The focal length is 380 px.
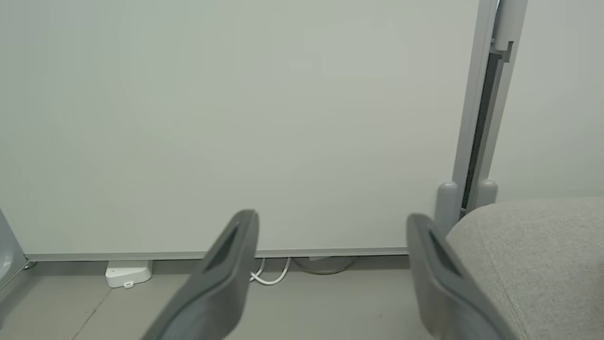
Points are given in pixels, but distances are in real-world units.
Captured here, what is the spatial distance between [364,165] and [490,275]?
380mm

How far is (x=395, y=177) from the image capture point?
71.6cm

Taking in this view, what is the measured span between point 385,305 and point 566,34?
0.586 m

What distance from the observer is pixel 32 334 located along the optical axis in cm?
74.4

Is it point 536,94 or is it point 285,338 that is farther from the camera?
point 285,338

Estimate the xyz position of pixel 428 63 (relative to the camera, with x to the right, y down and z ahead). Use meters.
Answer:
(0.209, -0.177, 0.621)

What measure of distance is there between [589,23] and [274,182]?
23.50 inches

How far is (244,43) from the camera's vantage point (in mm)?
631

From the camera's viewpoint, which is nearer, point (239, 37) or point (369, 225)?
point (239, 37)

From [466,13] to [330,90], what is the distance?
0.805 ft

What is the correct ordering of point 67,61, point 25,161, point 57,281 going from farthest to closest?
point 57,281
point 25,161
point 67,61

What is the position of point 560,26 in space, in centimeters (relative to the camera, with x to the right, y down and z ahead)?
(41.3, -23.1, 57.5)

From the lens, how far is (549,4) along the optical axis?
564 mm

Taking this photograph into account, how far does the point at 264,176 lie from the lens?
732 mm

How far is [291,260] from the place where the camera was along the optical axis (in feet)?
2.948

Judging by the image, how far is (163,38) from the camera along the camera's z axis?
636mm

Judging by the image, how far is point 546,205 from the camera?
0.428 metres

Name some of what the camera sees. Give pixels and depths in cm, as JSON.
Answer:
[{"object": "grey seat", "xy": [560, 291], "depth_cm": 29.8}]
